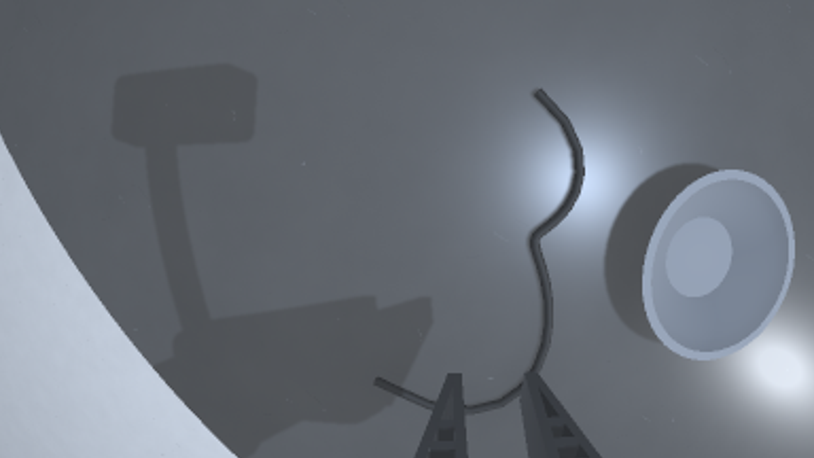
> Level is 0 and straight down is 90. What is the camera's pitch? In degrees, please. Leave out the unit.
80
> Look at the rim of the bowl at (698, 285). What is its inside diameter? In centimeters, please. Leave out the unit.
9.4
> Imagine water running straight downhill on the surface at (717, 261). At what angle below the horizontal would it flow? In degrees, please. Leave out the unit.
1
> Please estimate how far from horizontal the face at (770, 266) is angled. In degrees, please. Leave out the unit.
52
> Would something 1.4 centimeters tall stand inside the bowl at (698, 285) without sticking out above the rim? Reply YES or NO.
YES
